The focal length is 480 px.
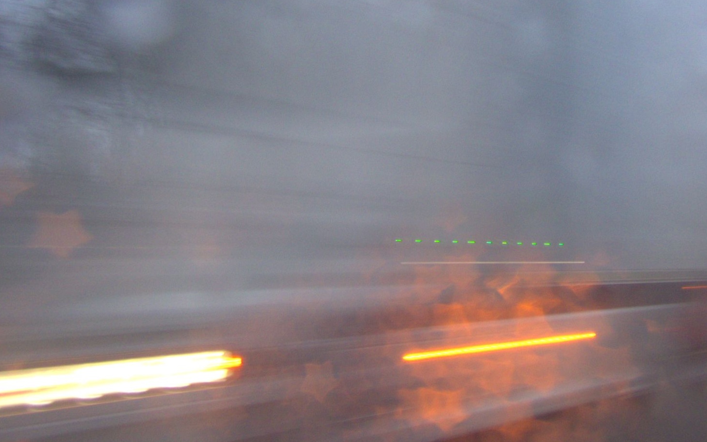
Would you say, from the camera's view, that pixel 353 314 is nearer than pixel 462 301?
Yes

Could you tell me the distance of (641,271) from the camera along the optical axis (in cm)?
390

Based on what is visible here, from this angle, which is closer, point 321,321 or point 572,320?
point 321,321

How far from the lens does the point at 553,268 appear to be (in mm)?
3488

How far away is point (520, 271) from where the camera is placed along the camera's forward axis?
3.34 metres

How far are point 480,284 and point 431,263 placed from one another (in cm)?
44

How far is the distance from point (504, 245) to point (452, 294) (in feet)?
1.89

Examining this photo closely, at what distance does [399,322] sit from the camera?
287 cm

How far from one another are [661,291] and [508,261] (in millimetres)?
1918

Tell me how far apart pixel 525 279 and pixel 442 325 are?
824 mm

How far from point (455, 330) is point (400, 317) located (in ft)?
1.33

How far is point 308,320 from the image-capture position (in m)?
2.67

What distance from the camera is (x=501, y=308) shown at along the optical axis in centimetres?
320

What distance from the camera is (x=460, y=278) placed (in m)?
3.16

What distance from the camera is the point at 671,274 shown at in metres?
4.06

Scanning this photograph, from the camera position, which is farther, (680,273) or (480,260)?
(680,273)

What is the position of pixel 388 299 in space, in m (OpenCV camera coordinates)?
(0.22, 0.47, 2.89)

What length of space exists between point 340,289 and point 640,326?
2879 mm

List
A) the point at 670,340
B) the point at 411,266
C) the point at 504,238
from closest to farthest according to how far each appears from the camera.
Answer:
the point at 411,266, the point at 504,238, the point at 670,340

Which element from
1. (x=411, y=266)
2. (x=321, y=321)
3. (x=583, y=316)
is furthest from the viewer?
(x=583, y=316)

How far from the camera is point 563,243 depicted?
11.5 ft

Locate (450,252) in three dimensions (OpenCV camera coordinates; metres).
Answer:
(0.64, 0.20, 3.09)

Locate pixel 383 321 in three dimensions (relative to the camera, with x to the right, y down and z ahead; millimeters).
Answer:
(183, 591, 2874)
